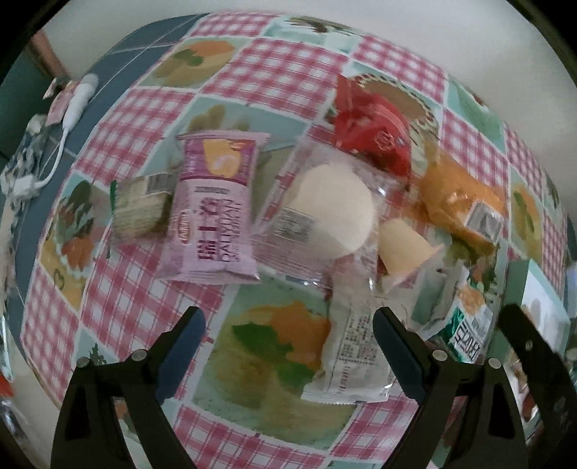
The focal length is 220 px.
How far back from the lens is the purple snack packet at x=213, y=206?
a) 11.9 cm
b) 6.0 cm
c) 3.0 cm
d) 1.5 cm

a

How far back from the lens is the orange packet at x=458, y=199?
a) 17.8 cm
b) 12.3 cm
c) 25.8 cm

b

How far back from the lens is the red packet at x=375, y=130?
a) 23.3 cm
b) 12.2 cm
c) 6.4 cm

b

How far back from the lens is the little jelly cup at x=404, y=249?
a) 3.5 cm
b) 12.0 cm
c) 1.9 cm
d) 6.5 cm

b

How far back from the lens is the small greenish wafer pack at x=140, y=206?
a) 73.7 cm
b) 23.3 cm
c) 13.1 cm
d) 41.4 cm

c

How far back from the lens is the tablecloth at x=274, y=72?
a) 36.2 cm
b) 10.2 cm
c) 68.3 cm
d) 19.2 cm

d

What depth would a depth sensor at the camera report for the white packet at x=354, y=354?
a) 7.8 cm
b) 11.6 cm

b

